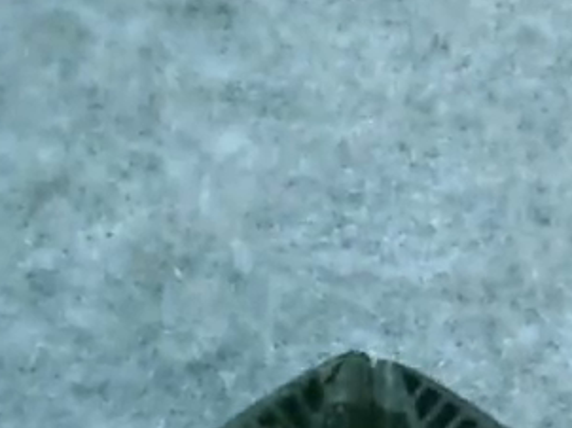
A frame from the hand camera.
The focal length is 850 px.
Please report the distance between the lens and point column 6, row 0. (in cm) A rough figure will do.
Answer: 17 centimeters
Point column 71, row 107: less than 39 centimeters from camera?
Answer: yes
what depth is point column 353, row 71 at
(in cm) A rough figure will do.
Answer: 16 centimeters
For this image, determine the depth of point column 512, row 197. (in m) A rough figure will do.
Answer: 0.15 meters
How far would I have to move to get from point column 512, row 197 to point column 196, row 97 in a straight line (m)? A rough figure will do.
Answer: 0.06 meters
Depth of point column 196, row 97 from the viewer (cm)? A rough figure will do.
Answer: 16 centimeters
